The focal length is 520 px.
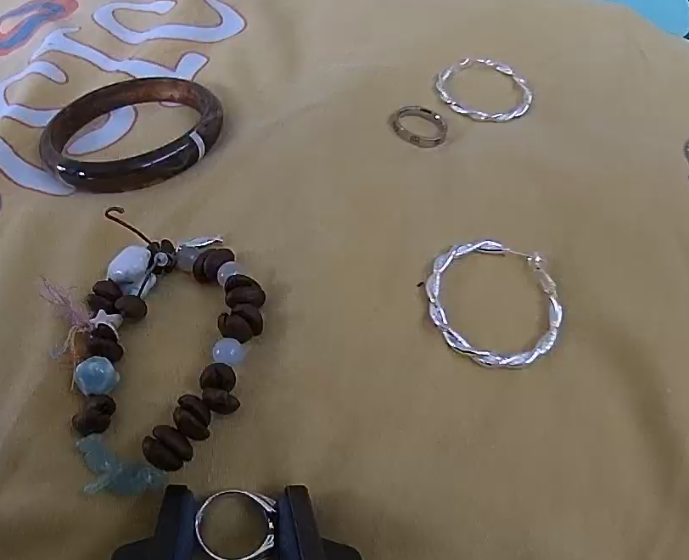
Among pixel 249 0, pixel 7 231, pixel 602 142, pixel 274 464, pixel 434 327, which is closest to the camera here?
pixel 274 464

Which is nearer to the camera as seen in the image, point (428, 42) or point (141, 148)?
point (141, 148)

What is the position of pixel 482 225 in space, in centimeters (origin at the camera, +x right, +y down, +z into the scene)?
(4.2, -1.7, 15.6)

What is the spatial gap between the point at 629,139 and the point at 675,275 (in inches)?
2.68

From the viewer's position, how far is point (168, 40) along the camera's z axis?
0.241m

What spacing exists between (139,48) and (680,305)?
259 millimetres

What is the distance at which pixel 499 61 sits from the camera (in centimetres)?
21.9

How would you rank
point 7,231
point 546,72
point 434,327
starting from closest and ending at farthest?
point 434,327
point 7,231
point 546,72

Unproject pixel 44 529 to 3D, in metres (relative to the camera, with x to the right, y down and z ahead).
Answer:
(-0.067, 0.056, 0.094)

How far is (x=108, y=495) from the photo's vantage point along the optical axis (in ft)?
0.333

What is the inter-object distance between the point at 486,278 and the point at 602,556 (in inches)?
3.09

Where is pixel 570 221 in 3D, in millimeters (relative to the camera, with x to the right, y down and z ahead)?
(74, -21, 158)

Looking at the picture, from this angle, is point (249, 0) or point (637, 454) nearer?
point (637, 454)

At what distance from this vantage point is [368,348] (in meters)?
0.129

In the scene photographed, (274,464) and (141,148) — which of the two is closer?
(274,464)

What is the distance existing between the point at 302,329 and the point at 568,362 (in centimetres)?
7.0

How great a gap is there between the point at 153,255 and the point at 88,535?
0.264ft

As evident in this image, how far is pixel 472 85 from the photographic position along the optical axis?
0.676ft

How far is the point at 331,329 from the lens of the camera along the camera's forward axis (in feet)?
0.434

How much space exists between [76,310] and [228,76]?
131 millimetres

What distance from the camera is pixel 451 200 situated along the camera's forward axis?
6.41 inches

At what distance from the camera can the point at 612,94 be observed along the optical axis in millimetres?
206

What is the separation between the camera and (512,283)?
0.468ft
